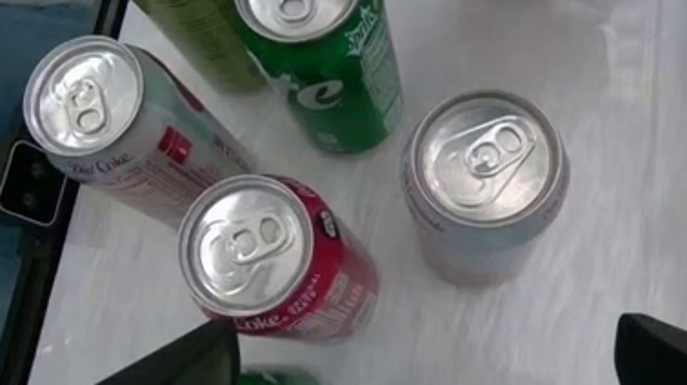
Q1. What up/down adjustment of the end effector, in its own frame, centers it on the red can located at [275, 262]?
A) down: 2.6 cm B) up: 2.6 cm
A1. A) down: 2.6 cm

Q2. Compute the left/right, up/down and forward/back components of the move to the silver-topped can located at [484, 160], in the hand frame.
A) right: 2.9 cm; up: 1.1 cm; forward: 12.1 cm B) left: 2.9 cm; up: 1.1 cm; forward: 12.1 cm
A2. A) right: 2.9 cm; up: 1.1 cm; forward: 12.1 cm

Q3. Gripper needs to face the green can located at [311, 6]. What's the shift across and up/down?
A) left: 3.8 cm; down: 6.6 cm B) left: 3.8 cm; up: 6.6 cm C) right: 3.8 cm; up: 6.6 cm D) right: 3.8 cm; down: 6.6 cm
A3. B) left: 3.8 cm; up: 6.6 cm

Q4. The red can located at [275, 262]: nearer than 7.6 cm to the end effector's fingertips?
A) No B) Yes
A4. A) No

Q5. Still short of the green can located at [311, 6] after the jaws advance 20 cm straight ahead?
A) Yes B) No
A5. B) No

